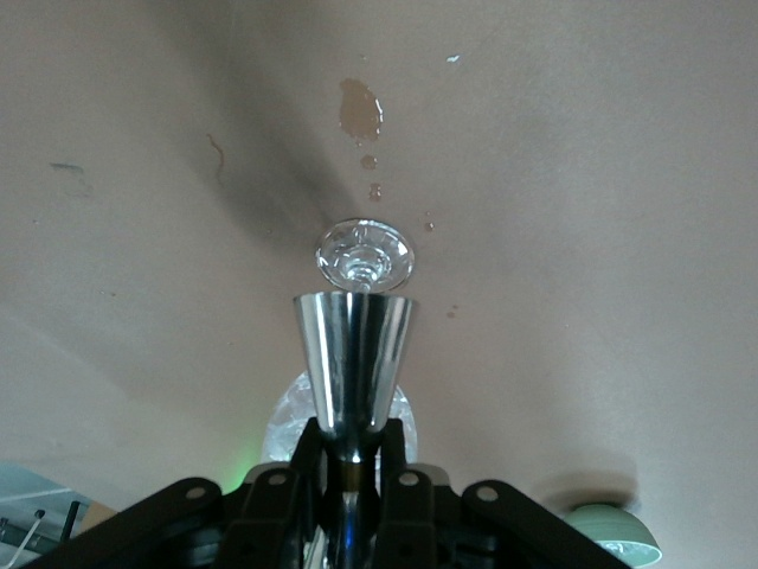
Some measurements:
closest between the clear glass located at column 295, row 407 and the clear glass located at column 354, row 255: clear glass located at column 295, row 407
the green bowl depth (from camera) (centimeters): 58.2
